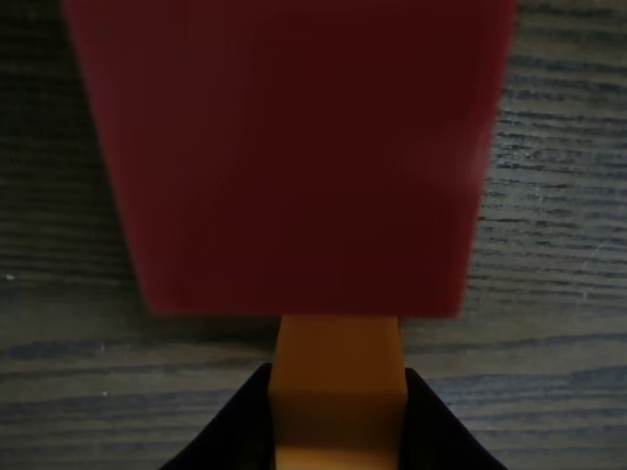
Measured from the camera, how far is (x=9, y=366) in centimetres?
11.5

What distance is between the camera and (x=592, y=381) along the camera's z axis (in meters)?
0.10

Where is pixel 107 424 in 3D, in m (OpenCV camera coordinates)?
(-0.060, 0.056, 0.126)

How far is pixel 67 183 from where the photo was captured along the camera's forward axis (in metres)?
0.09

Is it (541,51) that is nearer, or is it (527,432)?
(541,51)

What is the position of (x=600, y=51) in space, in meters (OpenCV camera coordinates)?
(0.049, -0.031, 0.069)

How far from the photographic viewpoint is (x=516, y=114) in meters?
0.07

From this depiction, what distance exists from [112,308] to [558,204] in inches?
4.02

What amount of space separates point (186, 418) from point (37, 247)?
2.42 inches

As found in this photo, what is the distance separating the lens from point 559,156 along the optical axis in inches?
3.07

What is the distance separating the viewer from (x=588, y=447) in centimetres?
11.8

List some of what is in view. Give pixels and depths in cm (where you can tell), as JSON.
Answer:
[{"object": "red cube", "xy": [290, 157]}, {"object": "orange cube", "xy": [338, 351], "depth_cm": 8.3}]

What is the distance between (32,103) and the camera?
80 millimetres

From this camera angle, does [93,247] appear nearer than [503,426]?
Yes

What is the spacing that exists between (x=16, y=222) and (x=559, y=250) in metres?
0.12

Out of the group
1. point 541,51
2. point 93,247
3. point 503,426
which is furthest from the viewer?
point 503,426

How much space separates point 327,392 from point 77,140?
0.220 ft

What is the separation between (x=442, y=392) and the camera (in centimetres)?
11.0
